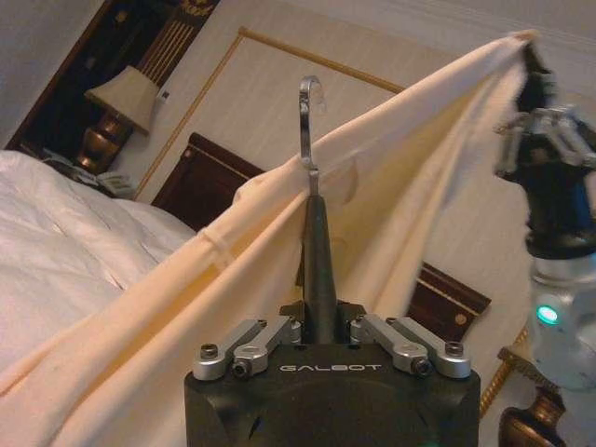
farther from viewpoint the surface at column 102, row 50 vs the surface at column 492, row 384	the surface at column 102, row 50
the surface at column 102, row 34 z distance from camera	3.115m
farther target (the surface at column 573, row 160, the surface at column 47, row 274)	the surface at column 47, row 274
